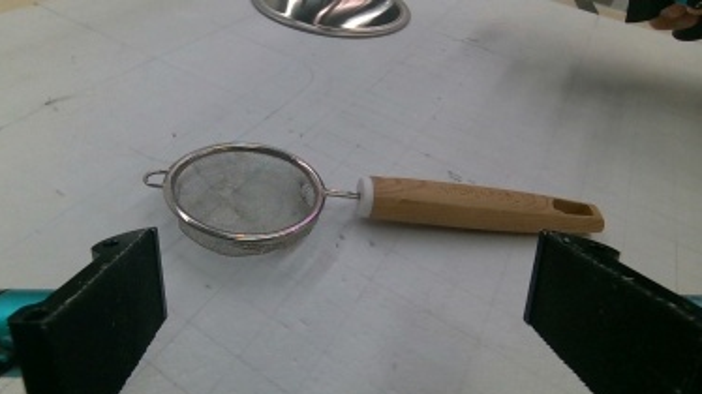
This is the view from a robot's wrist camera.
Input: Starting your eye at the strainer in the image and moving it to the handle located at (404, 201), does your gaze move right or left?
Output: right
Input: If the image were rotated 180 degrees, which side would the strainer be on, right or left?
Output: right
